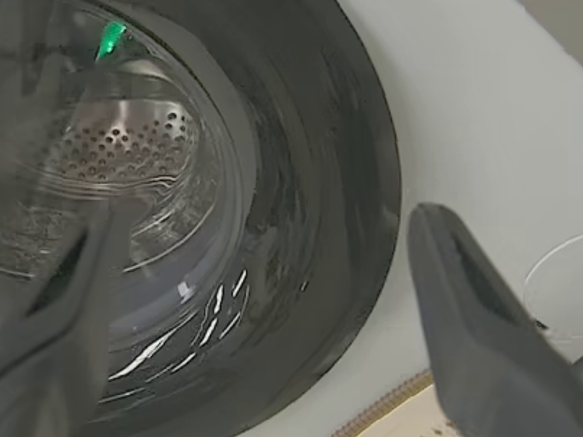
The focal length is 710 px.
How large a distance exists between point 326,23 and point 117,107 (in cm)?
16.7

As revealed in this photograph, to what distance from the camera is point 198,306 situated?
494 millimetres

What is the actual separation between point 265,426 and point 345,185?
251 mm

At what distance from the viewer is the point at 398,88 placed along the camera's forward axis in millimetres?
424

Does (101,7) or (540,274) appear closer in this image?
(101,7)

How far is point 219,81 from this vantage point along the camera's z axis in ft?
1.331

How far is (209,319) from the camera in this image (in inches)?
19.27

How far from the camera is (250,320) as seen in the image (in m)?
0.479

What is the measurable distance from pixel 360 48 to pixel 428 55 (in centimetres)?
6.2

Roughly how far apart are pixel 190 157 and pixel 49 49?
0.115 m

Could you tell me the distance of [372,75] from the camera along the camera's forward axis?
37.4cm

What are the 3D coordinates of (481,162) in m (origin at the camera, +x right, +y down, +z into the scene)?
(0.119, -0.036, 0.462)

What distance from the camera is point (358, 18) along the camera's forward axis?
0.394 meters

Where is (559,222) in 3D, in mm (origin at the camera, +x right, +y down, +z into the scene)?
(178, 1, 498)

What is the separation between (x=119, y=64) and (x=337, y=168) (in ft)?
0.498

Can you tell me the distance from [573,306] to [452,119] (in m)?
0.193

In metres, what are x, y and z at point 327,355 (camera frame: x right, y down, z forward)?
(0.023, 0.087, 0.492)

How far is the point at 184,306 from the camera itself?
1.655 feet

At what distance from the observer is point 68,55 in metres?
0.427
